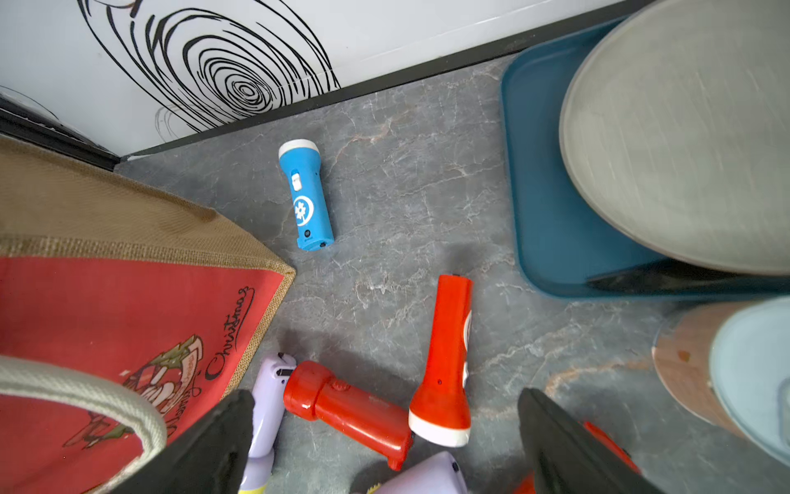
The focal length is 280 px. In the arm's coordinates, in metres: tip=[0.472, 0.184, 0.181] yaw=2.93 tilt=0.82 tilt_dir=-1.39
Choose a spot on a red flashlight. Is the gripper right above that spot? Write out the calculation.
Red flashlight: at (447, 363)
Spot straight below the gripper: (452, 363)
Error right in the image ≈ -0.004 m
Error up in the image ≈ 0.000 m
Image right, in the arm's axes = (cos(yaw), sin(yaw)) = (cos(2.93), sin(2.93)) = (-0.978, 0.210)
Image up, in the arm's axes = (-sin(yaw), cos(yaw)) = (-0.210, -0.978)
Move = error right × image right + error up × image up = -0.004 × (-0.978, 0.210) + 0.000 × (-0.210, -0.978) = (0.004, -0.001) m
New position = tip + move = (0.472, 0.184) + (0.004, -0.001) = (0.476, 0.183) m
Length of the move = √(0.004² + (-0.001)²) = 0.004 m
Lined up (within 0.02 m)? 0.004 < 0.02, so yes
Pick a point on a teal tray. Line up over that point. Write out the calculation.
Teal tray: at (547, 213)
Spot straight below the gripper: (452, 363)
Error right in the image ≈ 0.083 m
Error up in the image ≈ 0.113 m
Image right, in the arm's axes = (cos(yaw), sin(yaw)) = (cos(2.93), sin(2.93)) = (-0.978, 0.210)
Image up, in the arm's axes = (-sin(yaw), cos(yaw)) = (-0.210, -0.978)
Move = error right × image right + error up × image up = 0.083 × (-0.978, 0.210) + 0.113 × (-0.210, -0.978) = (-0.105, -0.093) m
New position = tip + move = (0.472, 0.184) + (-0.105, -0.093) = (0.367, 0.091) m
Length of the move = √((-0.105)² + (-0.093)²) = 0.140 m
Lined up before the move (within 0.02 m)? 0.140 ≥ 0.02, so no
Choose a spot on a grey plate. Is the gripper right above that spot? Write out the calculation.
Grey plate: at (684, 129)
Spot straight below the gripper: (452, 363)
Error right in the image ≈ 0.177 m
Error up in the image ≈ 0.158 m
Image right, in the arm's axes = (cos(yaw), sin(yaw)) = (cos(2.93), sin(2.93)) = (-0.978, 0.210)
Image up, in the arm's axes = (-sin(yaw), cos(yaw)) = (-0.210, -0.978)
Move = error right × image right + error up × image up = 0.177 × (-0.978, 0.210) + 0.158 × (-0.210, -0.978) = (-0.206, -0.117) m
New position = tip + move = (0.472, 0.184) + (-0.206, -0.117) = (0.266, 0.067) m
Length of the move = √((-0.206)² + (-0.117)²) = 0.237 m
Lined up (within 0.02 m)? 0.237 ≥ 0.02, so no
